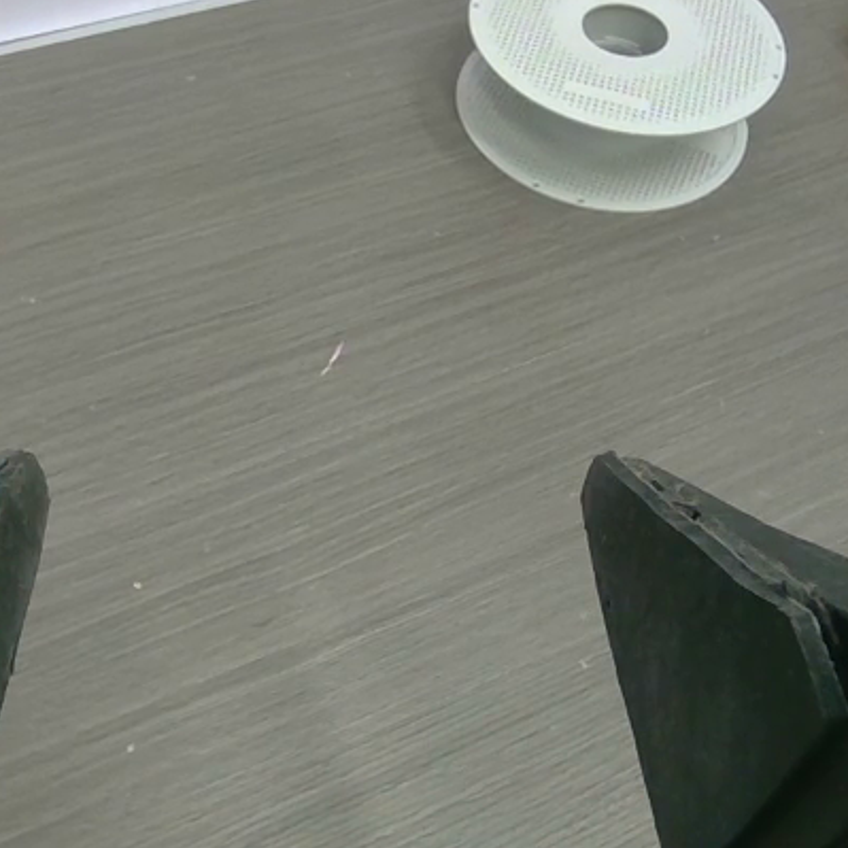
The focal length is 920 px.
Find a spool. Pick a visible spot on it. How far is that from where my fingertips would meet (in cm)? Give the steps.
Where the fingertips would meet: pixel (327, 473), depth: about 14.9 cm
Spool: pixel (625, 69), depth: about 55.3 cm
Forward = object depth - fingertip depth = 55.3 - 14.9 = 40.4 cm
Right of the fingertips: about 17.2 cm
Down from the fingertips: about -19.4 cm
Distance = sqrt(forward^2 + right^2 + down^2) = sqrt(40.4^2 + 17.2^2 + (-19.4)^2) = 48.0 cm
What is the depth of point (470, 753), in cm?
39.4
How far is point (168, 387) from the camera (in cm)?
49.4
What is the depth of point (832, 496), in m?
0.468
